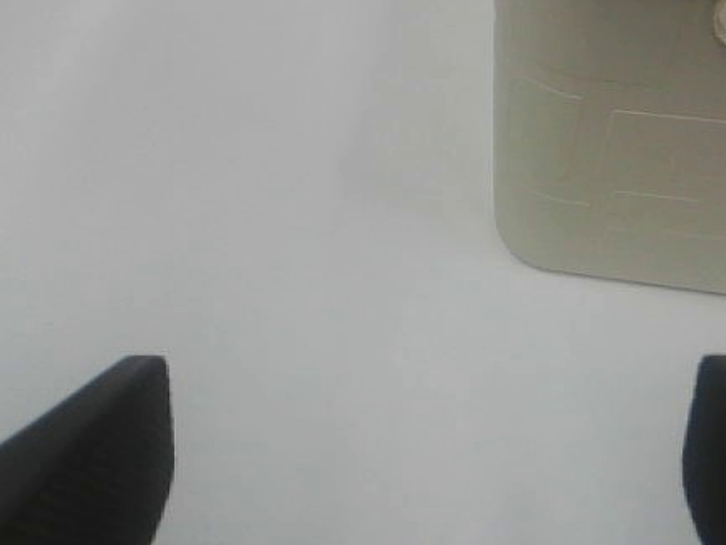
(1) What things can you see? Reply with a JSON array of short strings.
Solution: ["pale surface", "beige object with rounded corners", "dark gripper fingers"]
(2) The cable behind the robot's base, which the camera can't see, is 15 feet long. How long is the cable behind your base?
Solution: The cable is 15 feet long.
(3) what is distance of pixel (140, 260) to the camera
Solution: Around 0.437 meters
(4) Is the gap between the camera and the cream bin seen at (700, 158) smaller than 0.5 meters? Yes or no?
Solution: Yes
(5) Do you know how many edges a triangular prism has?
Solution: Nine edges
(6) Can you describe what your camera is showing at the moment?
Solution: I see a plain, pale surface that is mostly empty. A beige object with rounded corners and thin raised lines is partly in view at the upper right. The dark tips of my gripper show at the lower left and lower right edges.
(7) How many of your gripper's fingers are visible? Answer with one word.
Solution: Two
